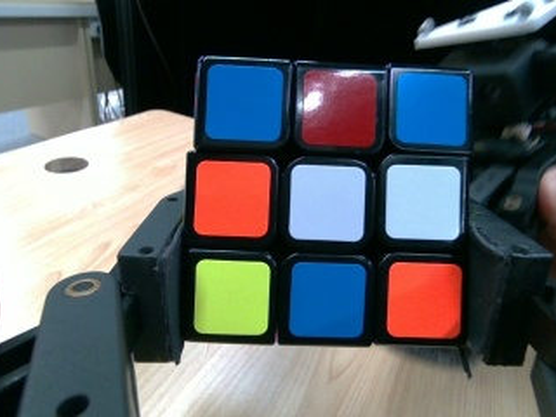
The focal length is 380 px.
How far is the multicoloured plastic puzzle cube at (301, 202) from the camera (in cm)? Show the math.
Real span ≈ 6.2 cm
Edge pixels: (187, 198), (466, 208)
Span in the image = sqrt((466 - 187)^2 + (208 - 198)^2) = 279 px
Depth = focal length * real span / span in the image = 380 * 6.2 / 279 = 8.4 cm
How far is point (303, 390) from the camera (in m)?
0.231
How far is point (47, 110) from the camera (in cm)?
162.3
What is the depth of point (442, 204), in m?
0.083
